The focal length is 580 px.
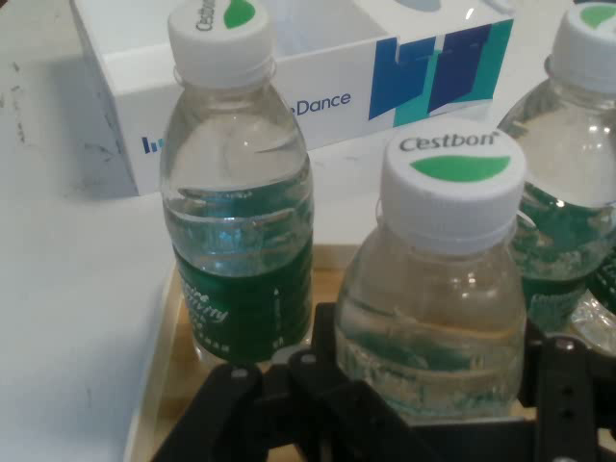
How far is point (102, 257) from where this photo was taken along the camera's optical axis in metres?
0.361

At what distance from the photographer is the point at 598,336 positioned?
297 millimetres

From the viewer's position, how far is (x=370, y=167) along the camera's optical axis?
431mm

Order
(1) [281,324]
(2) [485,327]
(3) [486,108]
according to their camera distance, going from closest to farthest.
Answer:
(2) [485,327] → (1) [281,324] → (3) [486,108]

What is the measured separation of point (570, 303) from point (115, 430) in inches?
8.53

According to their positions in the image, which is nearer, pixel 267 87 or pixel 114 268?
pixel 267 87

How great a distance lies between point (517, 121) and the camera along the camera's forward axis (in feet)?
0.710

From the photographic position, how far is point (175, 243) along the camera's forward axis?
0.755 feet

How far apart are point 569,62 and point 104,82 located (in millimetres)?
288

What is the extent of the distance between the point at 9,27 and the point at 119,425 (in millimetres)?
446

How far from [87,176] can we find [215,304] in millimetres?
219

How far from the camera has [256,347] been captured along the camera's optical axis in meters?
0.261

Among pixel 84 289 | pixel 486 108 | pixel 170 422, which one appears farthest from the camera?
pixel 486 108

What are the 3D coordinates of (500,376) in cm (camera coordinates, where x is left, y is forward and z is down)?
(-4.9, 15.1, 3.8)

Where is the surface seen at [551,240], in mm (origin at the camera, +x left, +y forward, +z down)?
(-90, 218, 4)

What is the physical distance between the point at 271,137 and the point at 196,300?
0.086m

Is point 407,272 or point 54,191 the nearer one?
point 407,272

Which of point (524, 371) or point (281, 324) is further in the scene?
point (281, 324)

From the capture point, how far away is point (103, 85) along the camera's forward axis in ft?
1.280

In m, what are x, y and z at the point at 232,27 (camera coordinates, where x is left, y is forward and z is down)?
(0.023, 0.178, -0.062)

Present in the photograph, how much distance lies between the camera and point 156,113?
364 millimetres

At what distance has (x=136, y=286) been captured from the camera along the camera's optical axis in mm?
347

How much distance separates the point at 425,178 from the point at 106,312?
25.3cm
